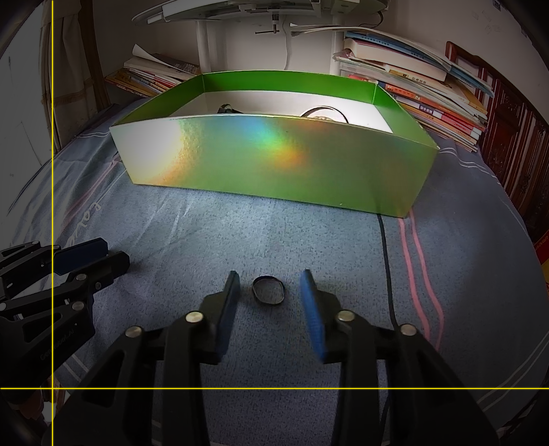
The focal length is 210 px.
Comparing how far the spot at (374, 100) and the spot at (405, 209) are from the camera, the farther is the spot at (374, 100).
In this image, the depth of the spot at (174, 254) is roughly 0.145m.
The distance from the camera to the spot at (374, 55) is 0.232m.
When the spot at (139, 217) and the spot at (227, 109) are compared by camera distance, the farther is the spot at (227, 109).
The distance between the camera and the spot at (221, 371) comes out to 0.093m.
